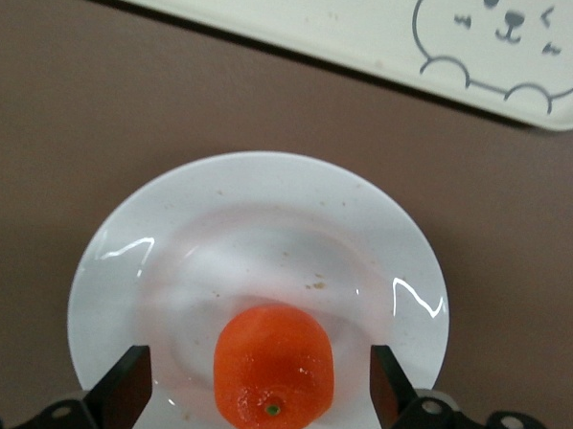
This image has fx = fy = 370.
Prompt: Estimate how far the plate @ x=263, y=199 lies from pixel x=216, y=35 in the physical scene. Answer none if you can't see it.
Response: About 97 millimetres.

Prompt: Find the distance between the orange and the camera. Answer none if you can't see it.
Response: About 192 millimetres.

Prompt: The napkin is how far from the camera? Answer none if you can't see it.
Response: none

